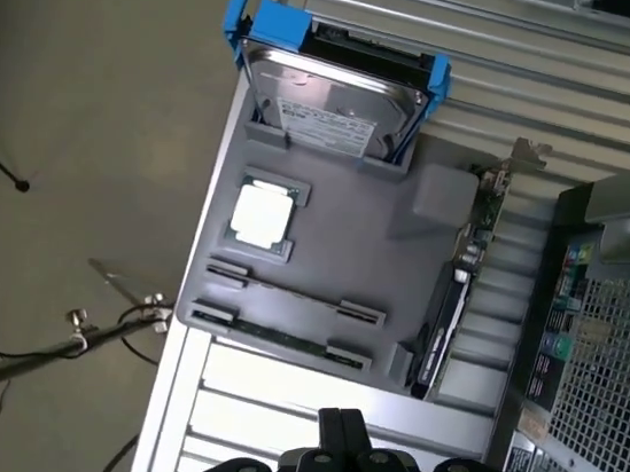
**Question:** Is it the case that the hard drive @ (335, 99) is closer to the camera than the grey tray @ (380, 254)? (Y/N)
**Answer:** Y

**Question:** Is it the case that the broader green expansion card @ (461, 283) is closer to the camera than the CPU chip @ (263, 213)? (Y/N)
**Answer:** Y

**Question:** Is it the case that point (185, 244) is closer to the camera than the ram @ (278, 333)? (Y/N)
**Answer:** N

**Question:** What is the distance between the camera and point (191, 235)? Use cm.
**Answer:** Close to 123.9 centimetres.

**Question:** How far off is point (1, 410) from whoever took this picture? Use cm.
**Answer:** It's about 120.2 centimetres away.

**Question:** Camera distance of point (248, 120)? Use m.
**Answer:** The camera is 0.336 metres from point (248, 120).

